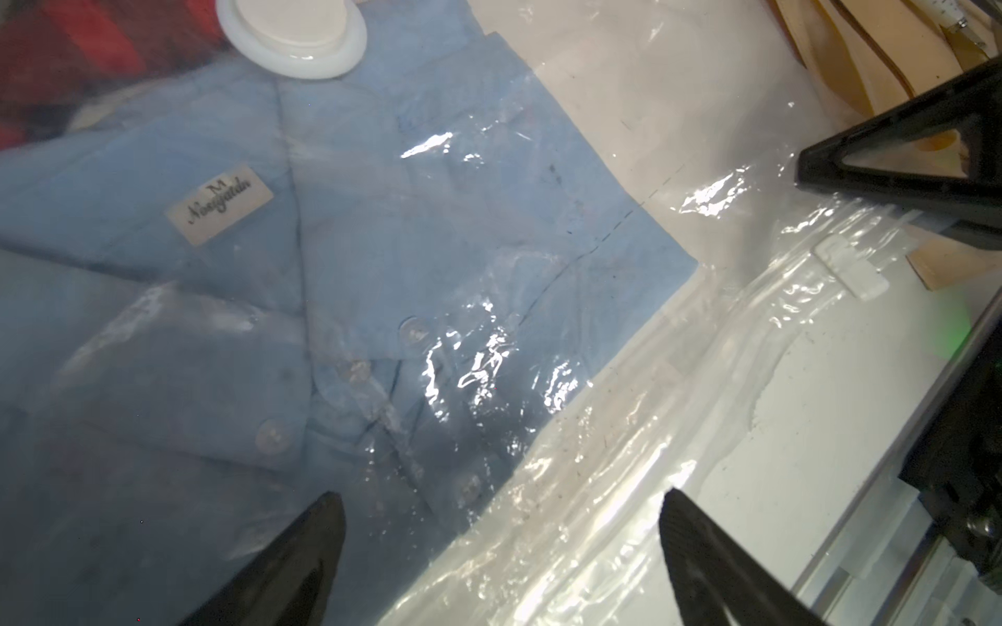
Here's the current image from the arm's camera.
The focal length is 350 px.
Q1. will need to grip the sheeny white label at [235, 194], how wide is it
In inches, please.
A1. 0.7 in

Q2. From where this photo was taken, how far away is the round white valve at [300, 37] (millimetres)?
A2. 128 mm

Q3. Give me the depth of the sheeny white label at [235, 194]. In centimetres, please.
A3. 12.6 cm

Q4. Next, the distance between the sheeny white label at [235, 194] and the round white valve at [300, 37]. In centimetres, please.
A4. 5.9 cm

